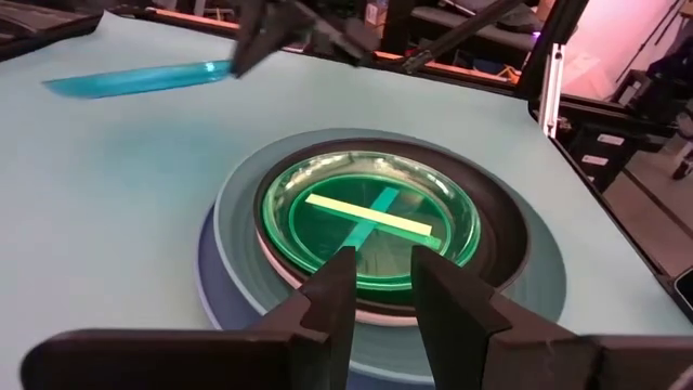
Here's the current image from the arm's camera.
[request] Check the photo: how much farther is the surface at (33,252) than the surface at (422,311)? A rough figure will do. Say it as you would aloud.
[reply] thirteen centimetres
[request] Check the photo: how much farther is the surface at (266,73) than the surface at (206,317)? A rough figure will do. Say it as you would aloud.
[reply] thirty-one centimetres
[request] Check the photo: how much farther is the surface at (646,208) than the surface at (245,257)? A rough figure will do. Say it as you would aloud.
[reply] one hundred eighty-seven centimetres
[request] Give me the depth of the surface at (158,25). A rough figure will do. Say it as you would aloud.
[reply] sixty centimetres
